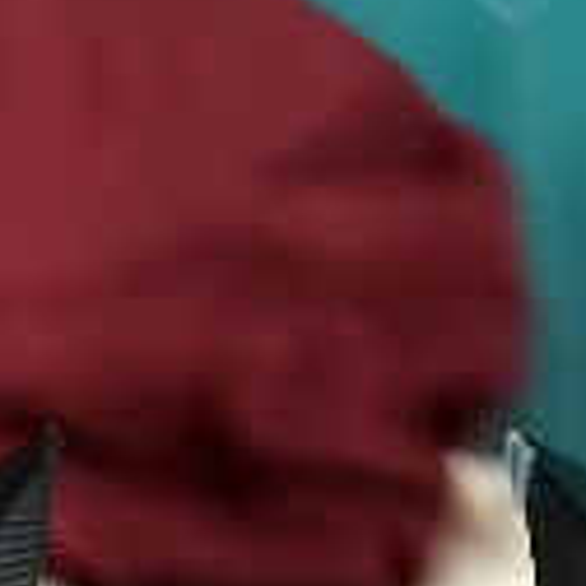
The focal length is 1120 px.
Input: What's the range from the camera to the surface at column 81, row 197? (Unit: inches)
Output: The depth is 11.1 in.
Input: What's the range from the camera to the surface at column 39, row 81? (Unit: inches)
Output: The depth is 11.4 in.
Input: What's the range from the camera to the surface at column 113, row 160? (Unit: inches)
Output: The depth is 11.1 in.
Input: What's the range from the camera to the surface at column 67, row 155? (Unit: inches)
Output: The depth is 11.2 in.
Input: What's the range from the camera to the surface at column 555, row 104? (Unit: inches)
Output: The depth is 12.2 in.
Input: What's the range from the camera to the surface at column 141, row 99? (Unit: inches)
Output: The depth is 11.3 in.
